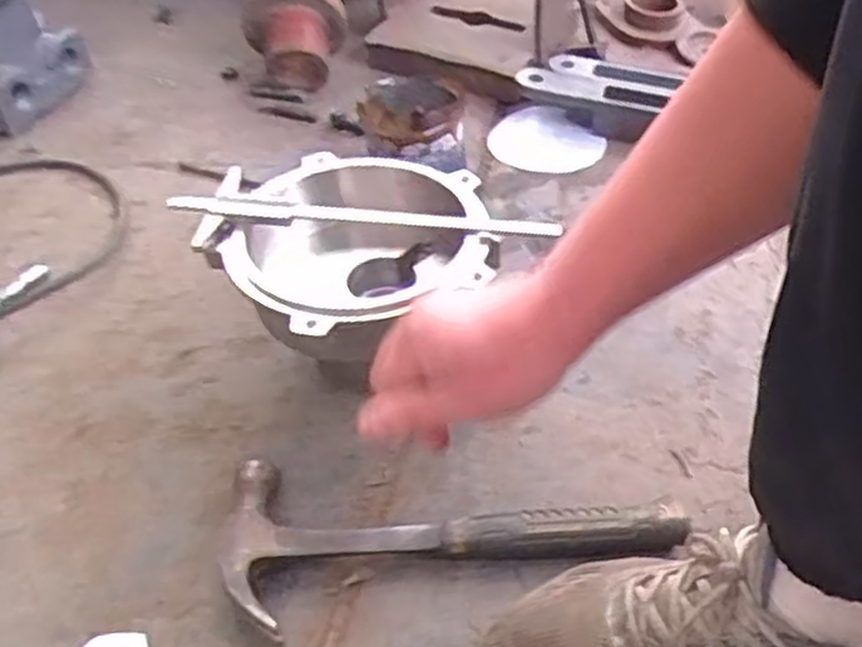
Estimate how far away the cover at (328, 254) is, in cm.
67.9
